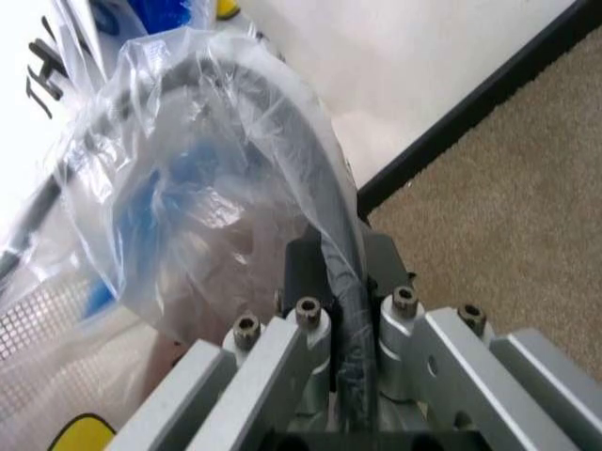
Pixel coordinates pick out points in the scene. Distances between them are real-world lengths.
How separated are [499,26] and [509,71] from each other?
0.193 feet

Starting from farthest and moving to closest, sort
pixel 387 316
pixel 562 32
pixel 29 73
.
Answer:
pixel 562 32 > pixel 29 73 > pixel 387 316

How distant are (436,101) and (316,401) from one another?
1.413ft

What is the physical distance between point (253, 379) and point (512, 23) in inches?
18.94

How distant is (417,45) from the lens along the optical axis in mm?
380

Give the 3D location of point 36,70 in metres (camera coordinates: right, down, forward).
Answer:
(-0.225, -0.102, 0.260)

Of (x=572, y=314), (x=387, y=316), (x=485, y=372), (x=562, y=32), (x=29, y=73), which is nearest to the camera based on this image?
(x=485, y=372)

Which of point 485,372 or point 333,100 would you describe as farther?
point 333,100

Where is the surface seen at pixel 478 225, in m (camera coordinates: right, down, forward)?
(0.254, -0.004, 0.424)

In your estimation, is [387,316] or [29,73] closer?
[387,316]

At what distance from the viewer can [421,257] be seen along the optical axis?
1.512ft

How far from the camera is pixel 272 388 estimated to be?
6.6 cm

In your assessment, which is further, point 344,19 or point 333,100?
point 333,100

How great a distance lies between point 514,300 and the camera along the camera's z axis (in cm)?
37.1

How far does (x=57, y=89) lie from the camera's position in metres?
0.26

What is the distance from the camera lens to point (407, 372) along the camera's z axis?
9.1 cm

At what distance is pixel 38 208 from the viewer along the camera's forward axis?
16.3 cm

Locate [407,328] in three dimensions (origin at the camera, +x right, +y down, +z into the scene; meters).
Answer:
(0.032, 0.022, 0.088)

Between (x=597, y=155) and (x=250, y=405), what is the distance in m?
0.49

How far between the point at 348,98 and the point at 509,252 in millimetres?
258

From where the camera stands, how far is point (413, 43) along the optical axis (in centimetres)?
37.7

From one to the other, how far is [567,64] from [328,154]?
0.49 metres

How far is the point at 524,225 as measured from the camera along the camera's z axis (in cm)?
38.9
